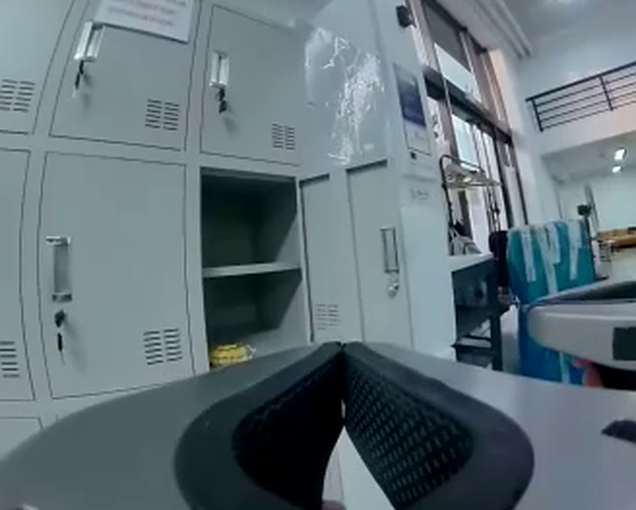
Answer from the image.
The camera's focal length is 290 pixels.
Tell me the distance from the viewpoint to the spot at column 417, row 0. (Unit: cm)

270.3cm.

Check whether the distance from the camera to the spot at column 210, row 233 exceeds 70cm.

Yes.

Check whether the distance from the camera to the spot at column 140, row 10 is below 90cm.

Yes.

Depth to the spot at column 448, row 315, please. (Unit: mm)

955mm.

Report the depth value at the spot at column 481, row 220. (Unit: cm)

304.9cm.

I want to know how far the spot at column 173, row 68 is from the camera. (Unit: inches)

19.9in.

